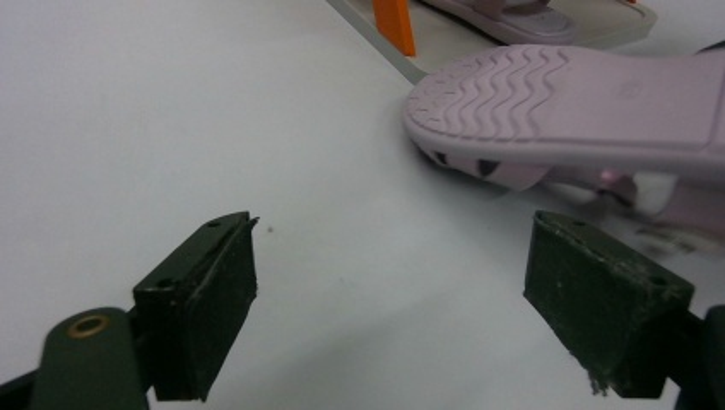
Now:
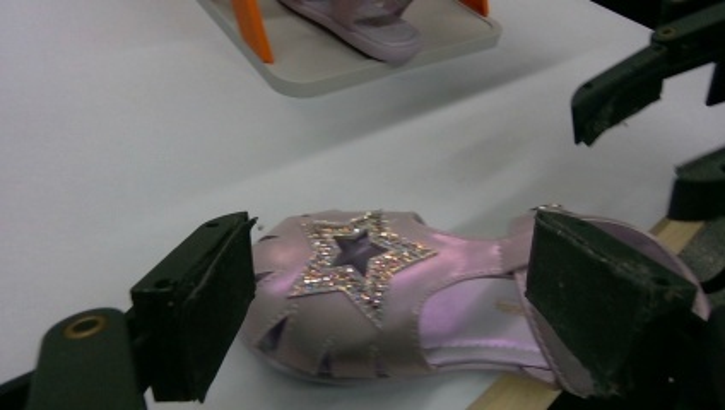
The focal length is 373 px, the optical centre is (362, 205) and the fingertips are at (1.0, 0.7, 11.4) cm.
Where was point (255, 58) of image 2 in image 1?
[392, 51]
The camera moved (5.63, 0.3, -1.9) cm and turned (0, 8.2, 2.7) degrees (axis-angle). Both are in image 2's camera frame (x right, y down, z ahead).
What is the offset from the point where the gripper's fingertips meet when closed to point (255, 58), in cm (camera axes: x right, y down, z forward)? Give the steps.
Match in image 1: (392, 51)
Lens distortion: small
Corrected for the turn = (392, 51) rotated by (0, -8.2, -2.7) degrees = (331, 51)
Parallax in x = 331 - 255 = 76 px
Pixels from centre = 331 - 362 = -31 px
Depth = (focal length * move right - pixels from centre * move ahead) / parallax = (373 * 5.63 - (-31) * (-1.9)) / 76 = (2099.99 - 58.9) / 76 = 2041.09 / 76 = 26.9 cm
Right of the camera = (x - centre x) * depth / focal length = (255 - 362) * 26.9 / 373 = -7.7 cm
Down from the camera = (y - centre y) * depth / focal length = (58 - 205) * 26.9 / 373 = -10.6 cm
Offset = (right, down, depth) - fingertips = (-7.7, -10.6, 26.9) - (1.0, 0.7, 11.4) = (-8.7, -11.3, 15.5) cm
If I closed now, would that point be between the fingertips? no
